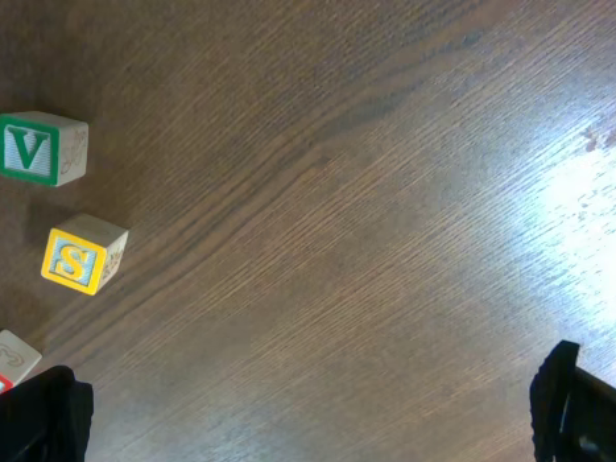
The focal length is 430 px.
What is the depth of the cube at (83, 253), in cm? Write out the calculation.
True span ≈ 4.0 cm
Edges: (72, 287), (95, 218)
Span in pixels = √((95 - 72)² + (287 - 218)²) = 73 px
Depth = focal length · true span / span in pixels = 430 · 4.0 / 73 = 23.6 cm
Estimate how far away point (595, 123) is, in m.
0.224
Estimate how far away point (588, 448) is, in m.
0.076
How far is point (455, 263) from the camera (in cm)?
25.2
